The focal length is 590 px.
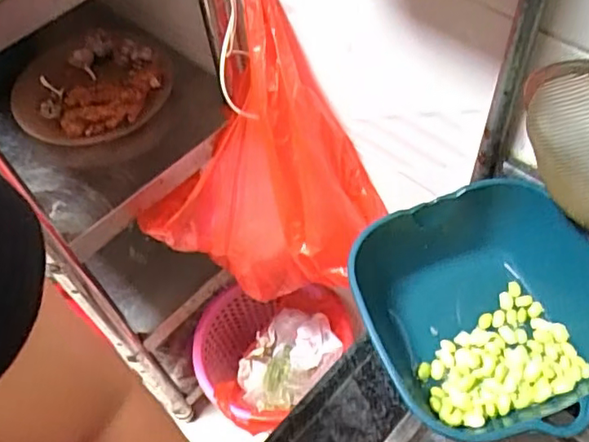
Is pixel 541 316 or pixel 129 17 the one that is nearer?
pixel 541 316

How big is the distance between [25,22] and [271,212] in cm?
33.7

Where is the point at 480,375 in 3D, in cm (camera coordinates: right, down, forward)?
(14.0, 11.7, 44.0)

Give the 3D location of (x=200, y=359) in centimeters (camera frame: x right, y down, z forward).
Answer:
(-17.2, 25.3, 108.0)

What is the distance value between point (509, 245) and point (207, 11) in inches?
18.11

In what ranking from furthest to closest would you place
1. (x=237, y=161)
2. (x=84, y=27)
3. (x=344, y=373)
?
(x=84, y=27)
(x=237, y=161)
(x=344, y=373)

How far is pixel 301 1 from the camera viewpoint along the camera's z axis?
617mm

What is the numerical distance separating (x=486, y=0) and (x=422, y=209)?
6.50 inches

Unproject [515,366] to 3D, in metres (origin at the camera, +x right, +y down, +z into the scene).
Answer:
(0.167, 0.110, 0.441)

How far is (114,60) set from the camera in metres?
0.853

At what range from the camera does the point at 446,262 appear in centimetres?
49.3

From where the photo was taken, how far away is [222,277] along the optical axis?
3.247 ft

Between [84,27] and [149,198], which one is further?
[84,27]

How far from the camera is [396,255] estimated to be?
49.2 centimetres

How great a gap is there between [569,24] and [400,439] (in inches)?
12.84

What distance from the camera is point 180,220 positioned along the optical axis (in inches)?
29.35

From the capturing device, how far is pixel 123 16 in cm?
88.5

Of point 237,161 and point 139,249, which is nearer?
point 237,161

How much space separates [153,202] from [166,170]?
48 mm

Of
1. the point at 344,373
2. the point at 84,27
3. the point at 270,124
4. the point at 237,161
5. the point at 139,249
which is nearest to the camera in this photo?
the point at 344,373

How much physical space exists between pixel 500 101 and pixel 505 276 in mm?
144

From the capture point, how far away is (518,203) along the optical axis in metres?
0.466

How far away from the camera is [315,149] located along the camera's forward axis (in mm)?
641
